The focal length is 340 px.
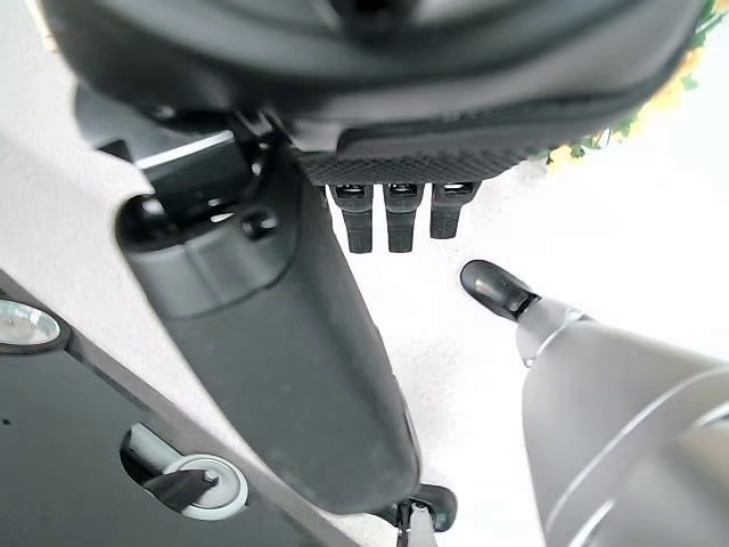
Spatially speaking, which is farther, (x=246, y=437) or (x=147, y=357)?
(x=147, y=357)

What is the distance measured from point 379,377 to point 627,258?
59.5 cm

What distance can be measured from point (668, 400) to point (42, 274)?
939 millimetres

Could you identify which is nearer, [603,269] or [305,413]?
[305,413]

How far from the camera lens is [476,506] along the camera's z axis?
55.0cm

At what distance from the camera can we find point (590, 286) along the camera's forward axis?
522mm

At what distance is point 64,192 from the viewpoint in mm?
682

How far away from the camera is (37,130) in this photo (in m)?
0.709

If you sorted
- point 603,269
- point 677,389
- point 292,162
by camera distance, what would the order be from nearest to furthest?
point 292,162 → point 677,389 → point 603,269

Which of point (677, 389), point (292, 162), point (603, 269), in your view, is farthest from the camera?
point (603, 269)

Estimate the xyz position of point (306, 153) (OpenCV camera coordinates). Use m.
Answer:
(-0.012, -0.027, 0.072)

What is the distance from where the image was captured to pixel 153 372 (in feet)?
2.013

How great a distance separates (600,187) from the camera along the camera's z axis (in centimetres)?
51.5

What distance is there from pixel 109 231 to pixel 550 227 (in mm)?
780

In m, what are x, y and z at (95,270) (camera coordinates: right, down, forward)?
(-0.509, -0.018, 0.655)

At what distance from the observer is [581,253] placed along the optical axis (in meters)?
0.524

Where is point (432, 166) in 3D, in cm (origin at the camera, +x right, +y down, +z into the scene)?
(1.6, -2.7, 8.0)

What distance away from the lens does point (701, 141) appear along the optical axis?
483 mm

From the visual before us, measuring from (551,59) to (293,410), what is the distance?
0.068 m

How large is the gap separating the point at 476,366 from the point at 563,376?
40.7cm

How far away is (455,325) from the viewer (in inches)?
22.04

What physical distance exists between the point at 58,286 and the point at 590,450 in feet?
2.887

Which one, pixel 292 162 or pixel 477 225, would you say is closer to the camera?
pixel 292 162
